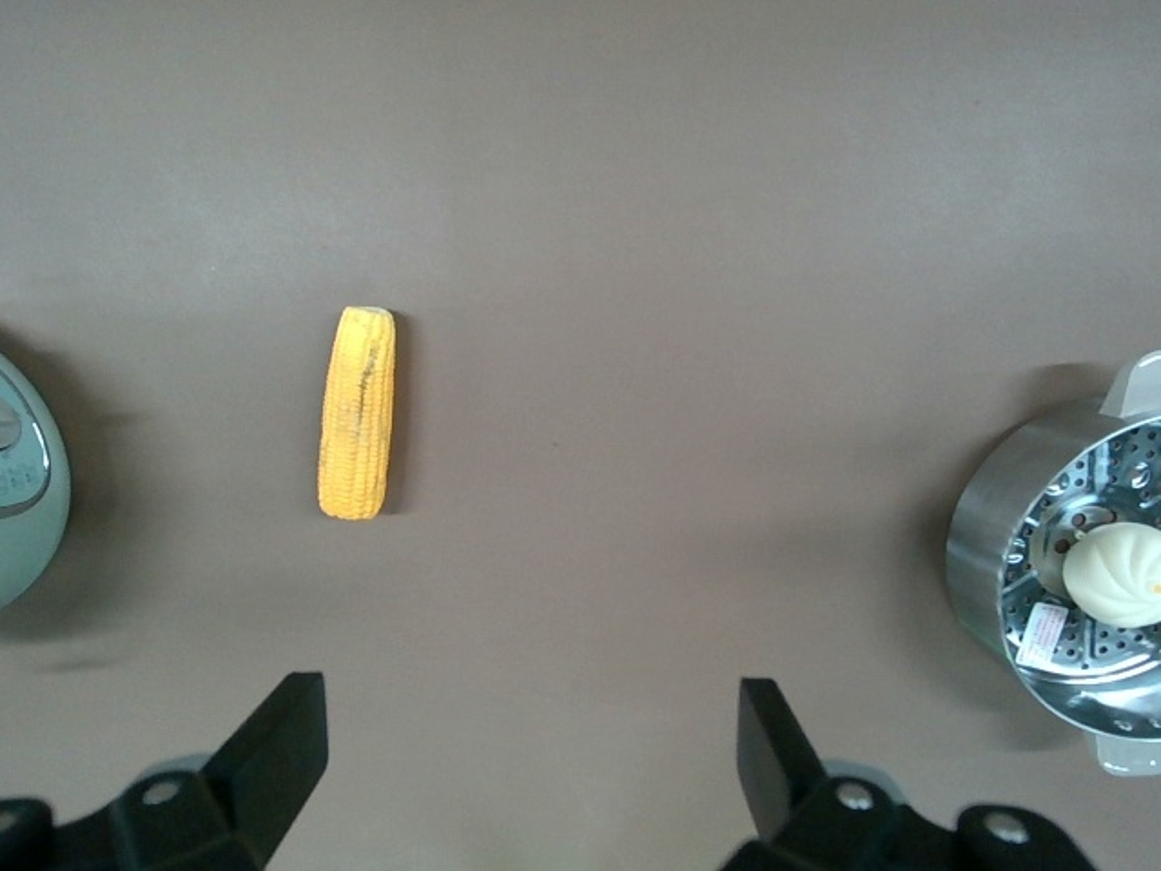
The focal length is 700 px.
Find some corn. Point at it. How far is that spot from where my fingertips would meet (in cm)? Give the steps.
Where the fingertips would meet: at (538, 694), depth ≈ 16.4 cm
Corn: at (360, 376), depth ≈ 48.7 cm
Ahead = object depth - fingertip depth = 48.7 - 16.4 = 32.3 cm
Right of the fingertips ≈ -14.5 cm
Down from the fingertips ≈ -10.3 cm
Straight-line distance = √(ahead² + right² + down²) = √(32.3² + (-14.5)² + (-10.3)²) = 36.9 cm
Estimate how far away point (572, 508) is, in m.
0.55
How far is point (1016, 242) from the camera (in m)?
0.50
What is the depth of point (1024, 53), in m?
0.48
